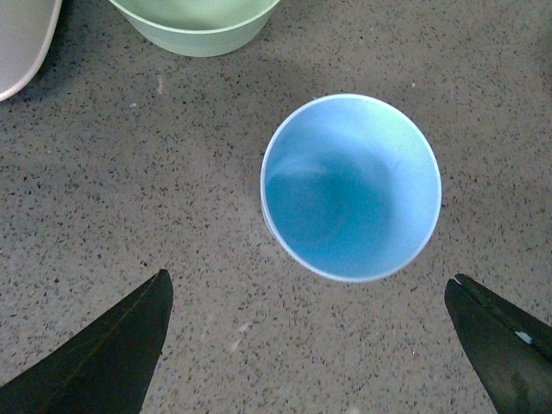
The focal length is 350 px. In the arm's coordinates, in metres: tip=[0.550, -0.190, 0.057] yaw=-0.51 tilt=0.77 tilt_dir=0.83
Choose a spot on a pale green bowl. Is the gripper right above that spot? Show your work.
Pale green bowl: at (175, 19)
Spot straight below the gripper: (247, 287)
Error right in the picture ~ -0.054 m
Error up in the picture ~ 0.167 m
Picture right, in the arm's axes = (cos(yaw), sin(yaw)) = (cos(-0.51), sin(-0.51)) = (0.873, -0.488)
Picture up, in the arm's axes = (-sin(yaw), cos(yaw)) = (0.488, 0.873)
Move = error right * picture right + error up * picture up = -0.054 * (0.873, -0.488) + 0.167 * (0.488, 0.873) = (0.034, 0.172) m
Target = tip + move = (0.550, -0.190) + (0.034, 0.172) = (0.584, -0.018) m
Distance to move = sqrt(0.034**2 + 0.172**2) = 0.175 m
Lined up (within 0.02 m)? 0.175 >= 0.02, so no
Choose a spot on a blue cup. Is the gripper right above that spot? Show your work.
Blue cup: at (330, 219)
Spot straight below the gripper: (247, 287)
Error right in the picture ~ 0.050 m
Error up in the picture ~ 0.043 m
Picture right, in the arm's axes = (cos(yaw), sin(yaw)) = (cos(-0.51), sin(-0.51)) = (0.873, -0.488)
Picture up, in the arm's axes = (-sin(yaw), cos(yaw)) = (0.488, 0.873)
Move = error right * picture right + error up * picture up = 0.050 * (0.873, -0.488) + 0.043 * (0.488, 0.873) = (0.065, 0.013) m
Target = tip + move = (0.550, -0.190) + (0.065, 0.013) = (0.615, -0.177) m
Distance to move = sqrt(0.065**2 + 0.013**2) = 0.066 m
Lined up (within 0.02 m)? 0.066 >= 0.02, so no
